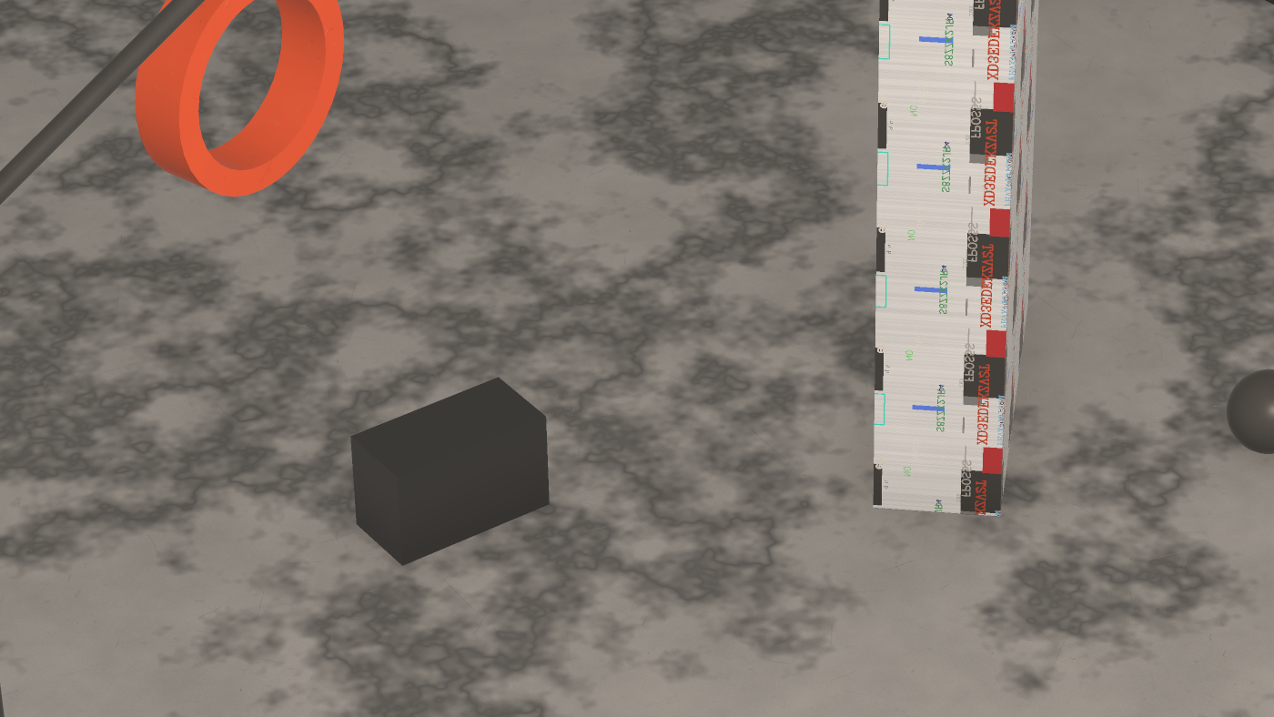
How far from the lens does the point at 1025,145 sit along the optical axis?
6.796 ft

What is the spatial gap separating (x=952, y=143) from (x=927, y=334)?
10.2 cm

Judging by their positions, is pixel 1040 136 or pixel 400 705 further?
pixel 1040 136

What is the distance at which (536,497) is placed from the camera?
207.3cm

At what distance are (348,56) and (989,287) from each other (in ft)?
1.80

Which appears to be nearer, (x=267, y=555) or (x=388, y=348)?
(x=267, y=555)

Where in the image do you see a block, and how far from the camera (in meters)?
[450,470], 2.033 meters

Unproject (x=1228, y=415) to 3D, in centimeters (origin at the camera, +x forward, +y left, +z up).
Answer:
(209.2, -27.7, -2.7)

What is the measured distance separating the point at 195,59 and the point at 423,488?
0.33m

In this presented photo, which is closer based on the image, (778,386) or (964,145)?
(964,145)

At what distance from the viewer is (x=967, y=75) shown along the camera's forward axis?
1.94 m

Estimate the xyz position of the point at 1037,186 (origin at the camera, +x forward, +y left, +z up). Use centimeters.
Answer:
(230.2, -20.6, 8.8)

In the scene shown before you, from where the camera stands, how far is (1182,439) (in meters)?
2.11

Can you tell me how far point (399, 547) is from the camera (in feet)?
6.69

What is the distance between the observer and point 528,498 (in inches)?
81.50

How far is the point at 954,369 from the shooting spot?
2022 millimetres

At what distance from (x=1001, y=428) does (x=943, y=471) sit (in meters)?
0.04

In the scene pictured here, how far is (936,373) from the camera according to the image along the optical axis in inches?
79.71
